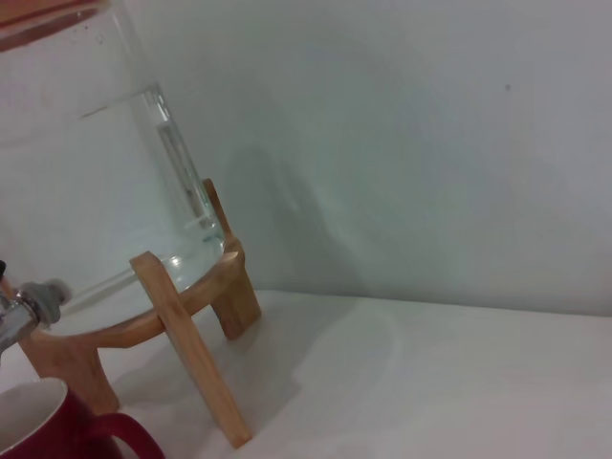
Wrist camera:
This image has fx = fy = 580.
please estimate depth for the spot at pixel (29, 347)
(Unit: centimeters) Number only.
46.1

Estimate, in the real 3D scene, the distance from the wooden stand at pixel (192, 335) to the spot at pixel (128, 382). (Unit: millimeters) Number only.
203

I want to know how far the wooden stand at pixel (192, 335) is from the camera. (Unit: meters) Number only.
0.364

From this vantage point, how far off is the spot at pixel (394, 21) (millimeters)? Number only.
389

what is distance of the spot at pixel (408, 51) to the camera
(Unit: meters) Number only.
0.393

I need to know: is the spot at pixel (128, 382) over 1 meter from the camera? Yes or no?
no

